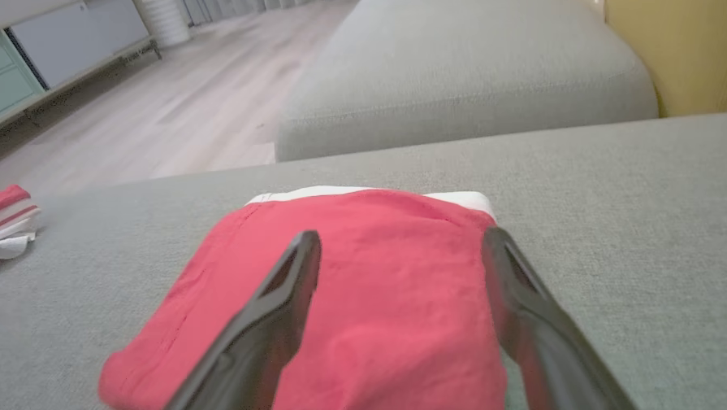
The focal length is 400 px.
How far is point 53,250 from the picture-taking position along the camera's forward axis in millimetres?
370

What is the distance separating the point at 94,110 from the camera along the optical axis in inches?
87.68

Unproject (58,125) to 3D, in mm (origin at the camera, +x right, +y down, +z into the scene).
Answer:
(-1566, -407, 2150)

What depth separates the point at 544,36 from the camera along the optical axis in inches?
23.27

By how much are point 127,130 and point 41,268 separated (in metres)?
1.72

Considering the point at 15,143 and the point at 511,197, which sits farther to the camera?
the point at 15,143

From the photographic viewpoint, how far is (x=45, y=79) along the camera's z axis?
211.9cm

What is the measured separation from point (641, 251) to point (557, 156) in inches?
4.62

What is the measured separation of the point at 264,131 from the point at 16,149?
1419 millimetres

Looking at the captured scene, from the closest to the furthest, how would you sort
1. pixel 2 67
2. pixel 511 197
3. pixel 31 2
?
pixel 511 197, pixel 2 67, pixel 31 2

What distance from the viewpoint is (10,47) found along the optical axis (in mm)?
1974

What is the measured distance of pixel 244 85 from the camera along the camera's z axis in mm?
1979

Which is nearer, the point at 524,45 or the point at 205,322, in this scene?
the point at 205,322

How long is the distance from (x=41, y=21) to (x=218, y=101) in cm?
110.5

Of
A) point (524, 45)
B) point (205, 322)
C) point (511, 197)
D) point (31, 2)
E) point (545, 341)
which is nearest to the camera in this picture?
point (545, 341)

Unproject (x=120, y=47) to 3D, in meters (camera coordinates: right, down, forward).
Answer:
(-1.510, -0.980, 2.598)

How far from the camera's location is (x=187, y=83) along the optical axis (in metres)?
2.24

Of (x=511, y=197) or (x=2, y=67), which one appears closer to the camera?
(x=511, y=197)

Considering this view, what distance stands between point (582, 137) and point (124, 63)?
11.518ft

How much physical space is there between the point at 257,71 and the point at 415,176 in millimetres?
2005

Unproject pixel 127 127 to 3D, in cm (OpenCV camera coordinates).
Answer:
(-105.5, -34.8, 187.7)

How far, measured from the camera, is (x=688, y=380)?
15.3 cm

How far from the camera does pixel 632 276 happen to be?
197mm
